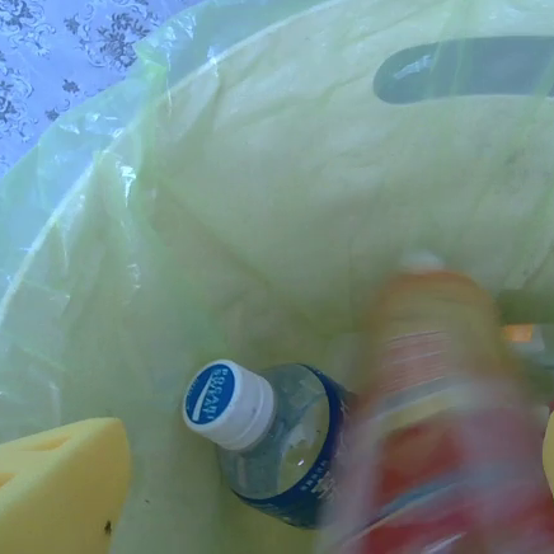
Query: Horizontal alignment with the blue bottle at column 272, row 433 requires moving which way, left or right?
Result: left
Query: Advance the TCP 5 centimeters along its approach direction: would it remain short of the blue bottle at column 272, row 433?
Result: yes
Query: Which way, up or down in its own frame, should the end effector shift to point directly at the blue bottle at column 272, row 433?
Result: down
